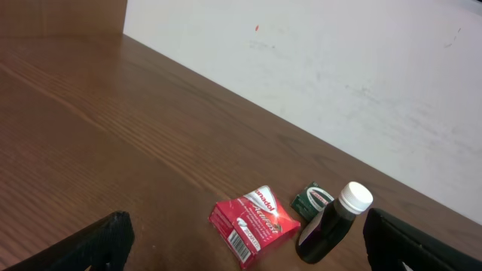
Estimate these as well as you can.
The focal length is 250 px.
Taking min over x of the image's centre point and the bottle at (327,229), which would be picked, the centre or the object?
the centre
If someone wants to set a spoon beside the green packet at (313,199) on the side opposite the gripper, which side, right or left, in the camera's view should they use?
right
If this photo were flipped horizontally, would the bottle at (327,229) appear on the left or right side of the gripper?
left
